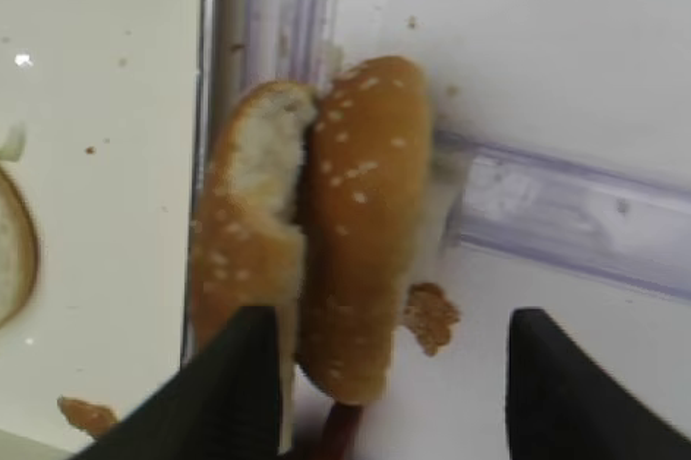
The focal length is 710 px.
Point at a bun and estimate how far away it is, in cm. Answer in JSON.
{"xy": [366, 173], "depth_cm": 14.2}
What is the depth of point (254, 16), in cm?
21.3
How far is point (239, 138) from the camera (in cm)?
14.9
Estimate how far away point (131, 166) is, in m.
0.24
